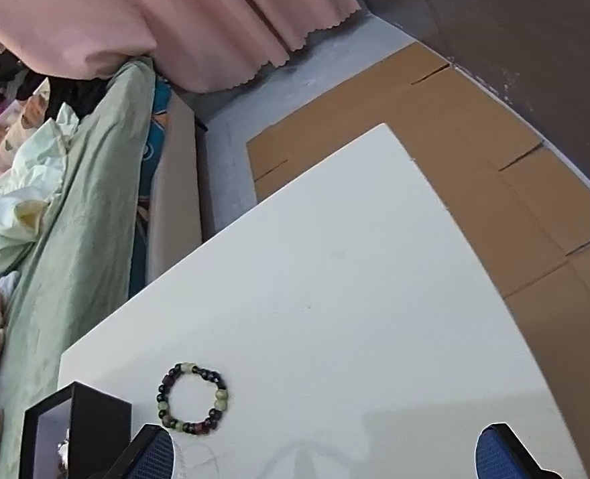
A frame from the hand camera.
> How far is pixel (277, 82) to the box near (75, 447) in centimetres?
151.2cm
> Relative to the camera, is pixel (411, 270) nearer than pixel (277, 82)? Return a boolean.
True
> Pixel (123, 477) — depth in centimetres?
7.7cm
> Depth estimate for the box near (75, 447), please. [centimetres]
23.7cm
